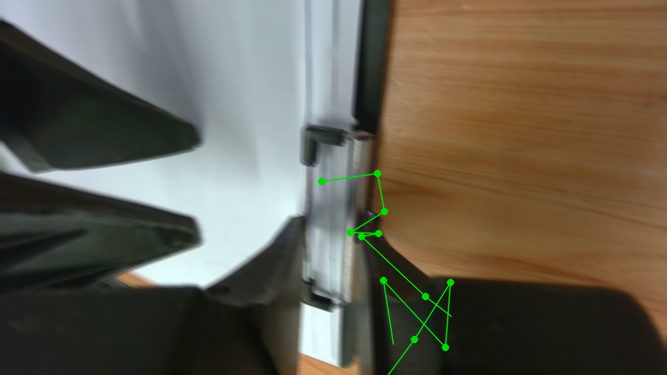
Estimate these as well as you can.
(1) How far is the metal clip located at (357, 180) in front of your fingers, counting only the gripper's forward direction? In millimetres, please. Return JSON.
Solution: {"estimate_mm": 7}
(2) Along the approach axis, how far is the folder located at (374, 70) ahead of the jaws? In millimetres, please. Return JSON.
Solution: {"estimate_mm": 27}
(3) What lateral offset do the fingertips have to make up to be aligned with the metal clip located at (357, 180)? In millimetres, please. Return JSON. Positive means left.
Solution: {"left_mm": -12}
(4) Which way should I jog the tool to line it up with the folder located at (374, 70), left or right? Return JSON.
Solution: {"estimate": "right"}
